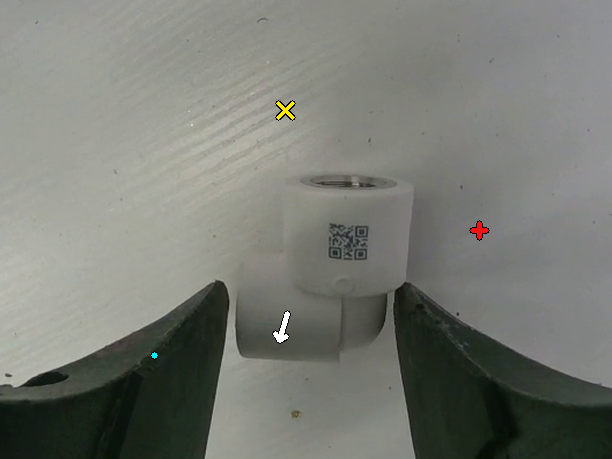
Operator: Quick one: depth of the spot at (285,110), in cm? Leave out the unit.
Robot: 14.7
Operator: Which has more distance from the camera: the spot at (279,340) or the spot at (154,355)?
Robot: spot at (279,340)
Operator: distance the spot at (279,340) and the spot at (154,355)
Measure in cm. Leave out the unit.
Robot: 4.9
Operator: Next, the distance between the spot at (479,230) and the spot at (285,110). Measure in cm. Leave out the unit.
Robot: 7.6
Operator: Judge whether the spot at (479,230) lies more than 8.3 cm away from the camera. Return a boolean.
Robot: True
